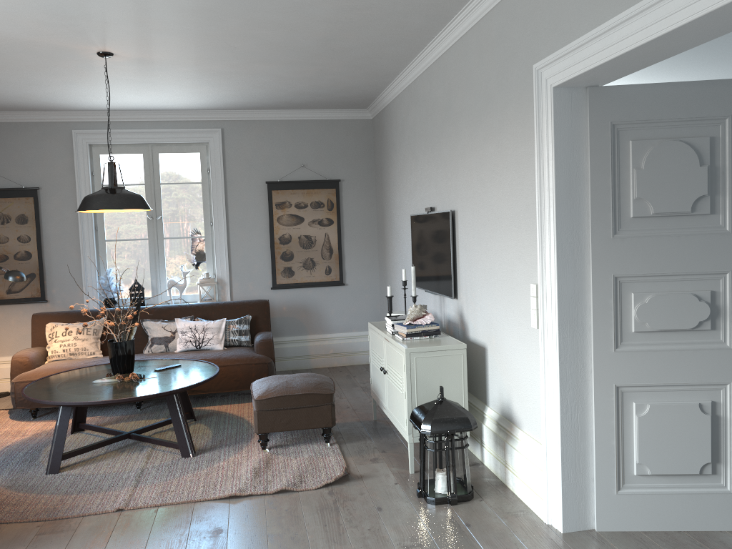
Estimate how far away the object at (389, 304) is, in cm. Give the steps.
Edge pixels: (388, 286), (387, 329)
Real span ~ 30.8 cm
Span in the image = sqrt((388 - 387)**2 + (329 - 286)**2) = 43 px
Focal length ~ 630 px
Distance from the camera = focal length * real span / span in the image = 630 * 30.8 / 43 = 451.3 cm
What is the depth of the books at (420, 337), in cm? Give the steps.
Edge pixels: (394, 336), (441, 333)
Real span ~ 30.1 cm
Span in the image = sqrt((441 - 394)**2 + (336 - 333)**2) = 47 px
Distance from the camera = focal length * real span / span in the image = 630 * 30.1 / 47 = 403.5 cm
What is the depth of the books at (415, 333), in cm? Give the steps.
Edge pixels: (395, 333), (440, 330)
Real span ~ 29.2 cm
Span in the image = sqrt((440 - 395)**2 + (333 - 330)**2) = 45 px
Distance from the camera = focal length * real span / span in the image = 630 * 29.2 / 45 = 408.8 cm
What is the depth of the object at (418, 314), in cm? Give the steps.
Edge pixels: (405, 318), (434, 318)
Real span ~ 18.8 cm
Span in the image = 434 - 405 = 29 px
Distance from the camera = focal length * real span / span in the image = 630 * 18.8 / 29 = 408.4 cm
